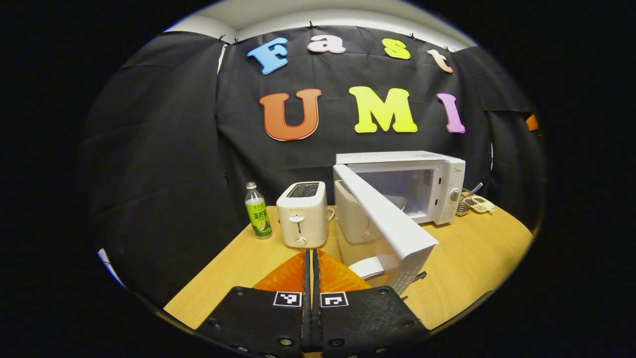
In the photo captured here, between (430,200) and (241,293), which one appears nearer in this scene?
(241,293)

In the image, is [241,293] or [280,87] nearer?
[241,293]

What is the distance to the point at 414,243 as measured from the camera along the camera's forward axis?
3.36 inches

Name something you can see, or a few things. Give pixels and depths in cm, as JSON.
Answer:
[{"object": "white toaster", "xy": [302, 214], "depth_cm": 37.1}, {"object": "green-labelled bottle", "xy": [257, 211], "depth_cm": 42.4}, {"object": "white microwave", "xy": [437, 171], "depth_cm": 35.2}]

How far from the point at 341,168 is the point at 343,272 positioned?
0.840 feet

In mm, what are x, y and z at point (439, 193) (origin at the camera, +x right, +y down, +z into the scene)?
(371, 41, 368)

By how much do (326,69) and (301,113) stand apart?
32.1cm

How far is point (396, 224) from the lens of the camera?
112mm

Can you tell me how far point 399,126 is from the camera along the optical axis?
2.200ft

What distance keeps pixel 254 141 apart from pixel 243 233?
0.471 m

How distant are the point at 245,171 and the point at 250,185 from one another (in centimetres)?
36.4

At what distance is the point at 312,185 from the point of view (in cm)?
50.4

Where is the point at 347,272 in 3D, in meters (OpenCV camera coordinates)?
(0.023, 0.076, 0.097)

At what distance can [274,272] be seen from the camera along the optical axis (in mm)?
97

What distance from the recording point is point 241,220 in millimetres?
792

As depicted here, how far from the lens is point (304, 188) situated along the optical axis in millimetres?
484

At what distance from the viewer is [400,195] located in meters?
0.518
